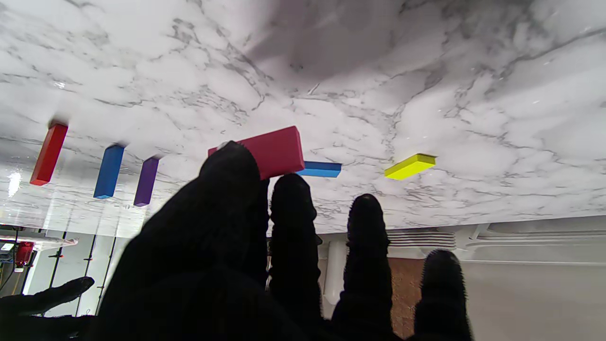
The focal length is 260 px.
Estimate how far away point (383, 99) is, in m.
0.149
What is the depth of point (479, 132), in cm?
18.1
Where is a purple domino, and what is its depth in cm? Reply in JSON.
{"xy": [150, 165], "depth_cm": 23.9}
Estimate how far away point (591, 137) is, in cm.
18.2
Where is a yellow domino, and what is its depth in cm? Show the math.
Location: (422, 161)
Edges: (386, 177), (433, 156)
Span in the image = sqrt((433 - 386)**2 + (177 - 156)**2) = 51 px
Actual span ~ 4.6 cm
Distance from the camera = focal length * actual span / span in the image = 260 * 4.6 / 51 = 23.5 cm
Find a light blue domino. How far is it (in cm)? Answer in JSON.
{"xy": [325, 169], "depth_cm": 24.0}
